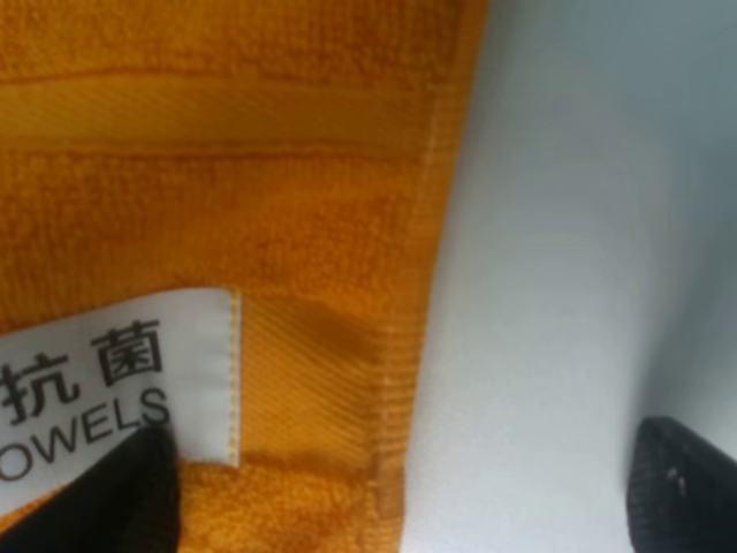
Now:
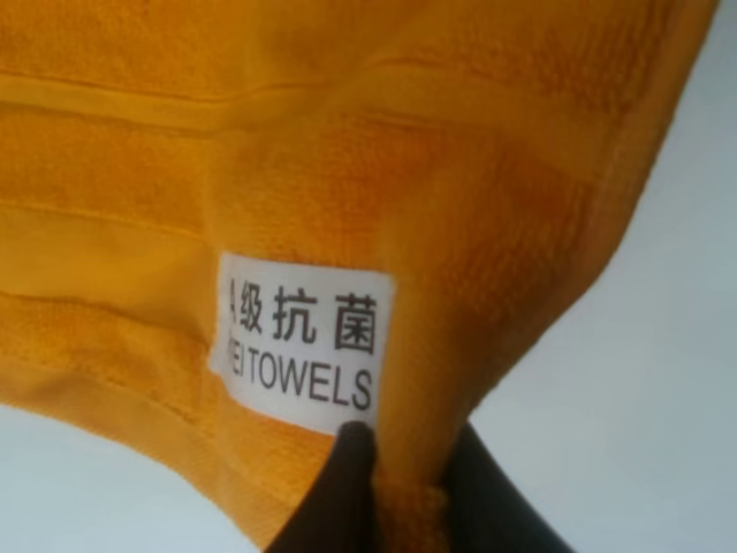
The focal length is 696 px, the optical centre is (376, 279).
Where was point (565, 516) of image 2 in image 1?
out of view
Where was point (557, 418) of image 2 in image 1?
out of view
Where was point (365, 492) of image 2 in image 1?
on the gripper
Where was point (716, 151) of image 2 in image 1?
out of view
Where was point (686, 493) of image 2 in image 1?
out of view
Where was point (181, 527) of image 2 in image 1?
out of view
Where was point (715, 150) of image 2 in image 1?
out of view
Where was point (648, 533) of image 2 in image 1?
out of view
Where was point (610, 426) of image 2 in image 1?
out of view
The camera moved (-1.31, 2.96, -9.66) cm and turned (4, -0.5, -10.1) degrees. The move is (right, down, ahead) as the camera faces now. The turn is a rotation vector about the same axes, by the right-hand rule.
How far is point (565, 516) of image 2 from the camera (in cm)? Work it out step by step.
Same point in image 1: out of view, so can't triangulate
Estimated depth ~ 23.5 cm
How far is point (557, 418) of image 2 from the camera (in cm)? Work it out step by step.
Same point in image 1: out of view, so can't triangulate
Estimated depth ~ 22.7 cm
